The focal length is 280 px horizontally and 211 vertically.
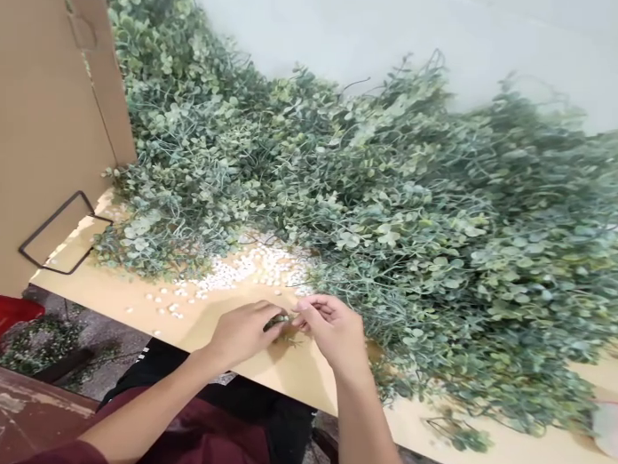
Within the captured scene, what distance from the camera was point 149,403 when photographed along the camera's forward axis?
10.21 inches

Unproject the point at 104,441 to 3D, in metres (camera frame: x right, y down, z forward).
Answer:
(-0.212, 0.303, 0.222)

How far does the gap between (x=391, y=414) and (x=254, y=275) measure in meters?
0.328

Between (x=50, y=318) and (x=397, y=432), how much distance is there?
3.805 ft

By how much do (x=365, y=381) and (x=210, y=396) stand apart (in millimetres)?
295

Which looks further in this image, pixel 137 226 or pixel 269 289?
pixel 269 289

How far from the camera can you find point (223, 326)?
0.353 meters

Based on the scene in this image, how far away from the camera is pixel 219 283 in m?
0.433

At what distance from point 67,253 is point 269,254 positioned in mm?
345

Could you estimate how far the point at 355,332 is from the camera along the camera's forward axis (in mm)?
371

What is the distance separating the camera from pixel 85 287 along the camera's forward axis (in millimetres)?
339

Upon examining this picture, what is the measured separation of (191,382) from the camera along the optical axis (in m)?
0.290

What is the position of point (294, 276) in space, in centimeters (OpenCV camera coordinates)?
(-2.6, 10.3, 50.3)

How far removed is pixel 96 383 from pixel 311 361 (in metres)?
0.931

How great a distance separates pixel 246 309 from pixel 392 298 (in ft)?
0.721

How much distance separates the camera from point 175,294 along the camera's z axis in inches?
15.40

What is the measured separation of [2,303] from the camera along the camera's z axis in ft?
1.960

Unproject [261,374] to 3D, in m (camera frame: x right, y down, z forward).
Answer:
(-0.064, 0.273, 0.381)

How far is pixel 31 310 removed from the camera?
77.3 centimetres
